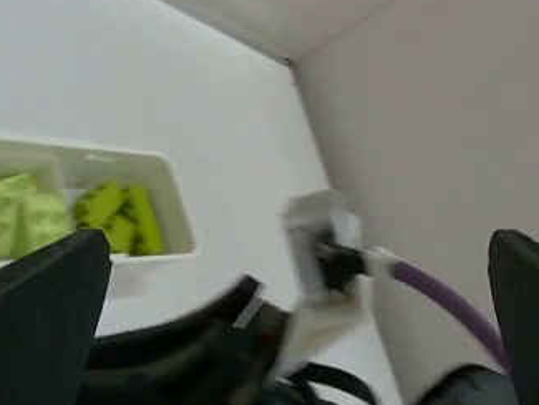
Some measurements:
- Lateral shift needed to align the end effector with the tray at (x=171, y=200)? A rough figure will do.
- That's 5 in left.
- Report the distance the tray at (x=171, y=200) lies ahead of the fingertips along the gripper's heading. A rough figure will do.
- 10 in ahead.
